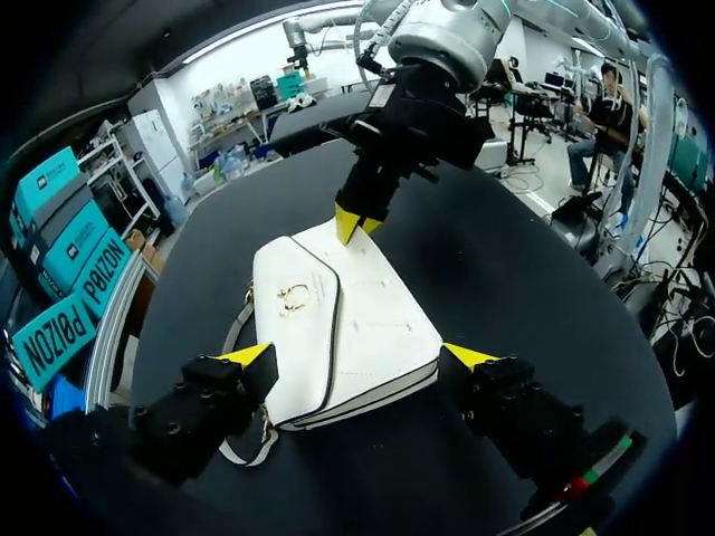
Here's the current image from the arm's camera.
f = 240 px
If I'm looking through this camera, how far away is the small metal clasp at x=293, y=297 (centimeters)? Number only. 20.2
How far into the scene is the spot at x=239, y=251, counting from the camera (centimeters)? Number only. 36.8
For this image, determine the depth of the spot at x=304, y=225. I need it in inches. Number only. 14.5
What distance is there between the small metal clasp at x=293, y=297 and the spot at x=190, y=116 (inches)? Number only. 211.2
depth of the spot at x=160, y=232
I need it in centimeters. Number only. 270.5
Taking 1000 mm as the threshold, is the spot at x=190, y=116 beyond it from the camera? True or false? True
